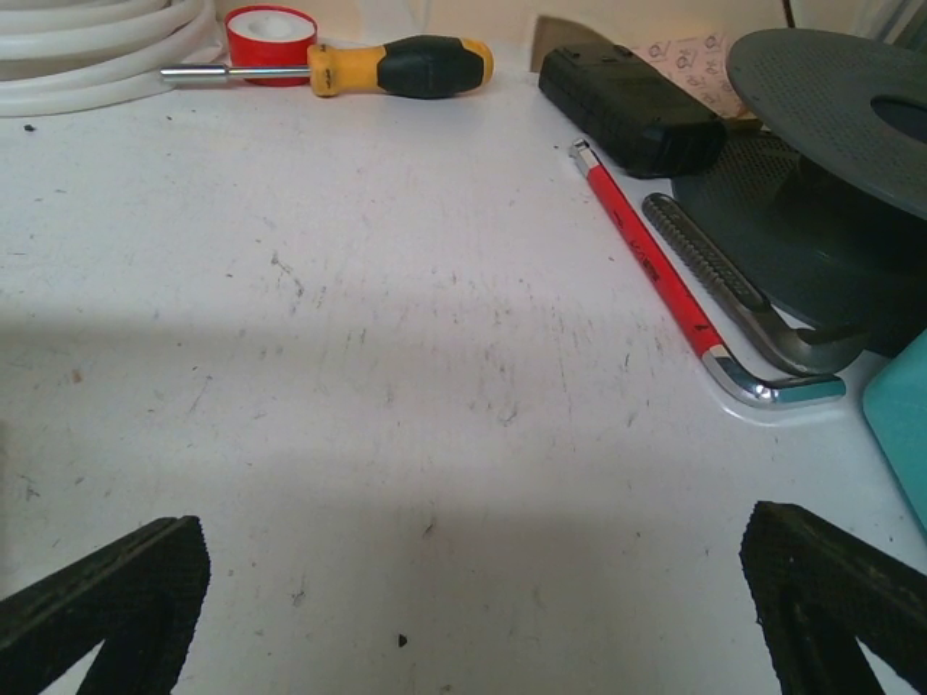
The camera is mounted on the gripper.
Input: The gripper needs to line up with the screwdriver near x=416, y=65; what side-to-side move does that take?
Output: left by 1.2 in
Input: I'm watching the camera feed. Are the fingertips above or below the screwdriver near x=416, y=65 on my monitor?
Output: below
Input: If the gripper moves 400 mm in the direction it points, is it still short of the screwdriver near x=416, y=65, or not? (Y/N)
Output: N
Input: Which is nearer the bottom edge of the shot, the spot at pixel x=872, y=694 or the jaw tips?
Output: the spot at pixel x=872, y=694
